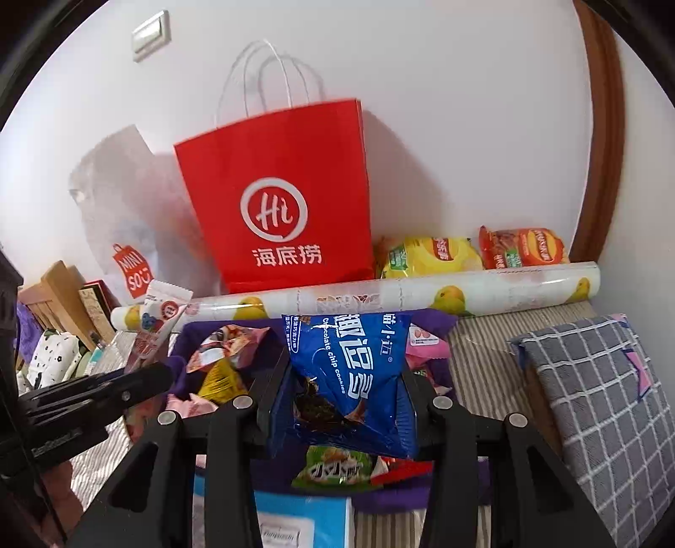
Along the camera's viewing axis, the spot at (360, 465) is 17cm out.
From the lens, the spot at (538, 143) is about 30cm away.
Between the spot at (514, 120) and the spot at (264, 482), the object deeper in the scene is the spot at (514, 120).
Relative to the camera, the spot at (122, 243) sits at a depth of 29cm.
In this image, the depth of the spot at (385, 125) is roughly 32cm.
The estimated depth of the spot at (537, 318) from the camera is 30cm.
